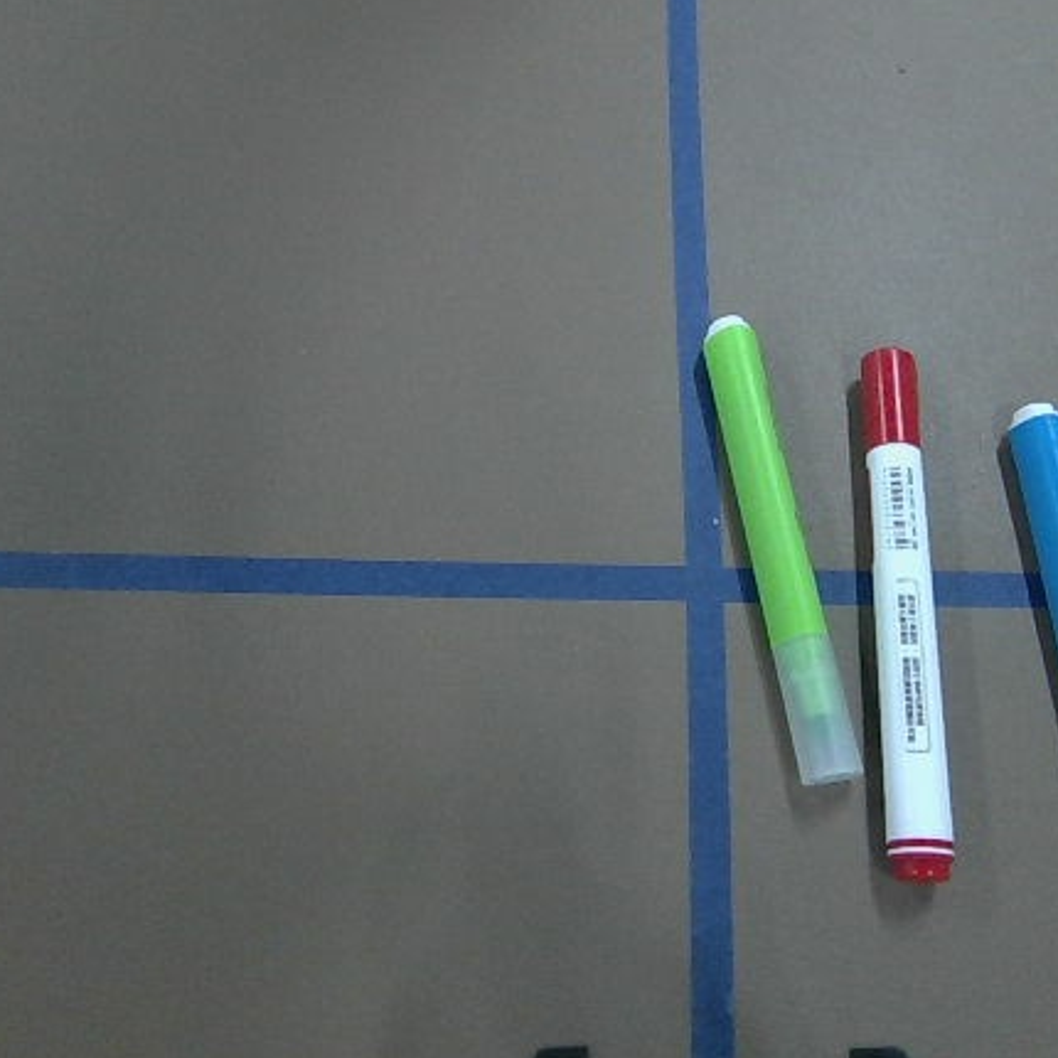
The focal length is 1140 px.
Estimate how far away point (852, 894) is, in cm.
27.3
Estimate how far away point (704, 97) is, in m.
0.38
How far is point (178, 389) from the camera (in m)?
0.32
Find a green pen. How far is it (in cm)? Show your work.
Pixel: (788, 589)
Opposite edges: (719, 317), (834, 781)
Span in the image = √((834 − 719)² + (781 − 317)²) = 478 px
Real span ≈ 13.2 cm
Depth = focal length × real span ÷ span in the image = 1140 × 13.2 ÷ 478 = 31.5 cm
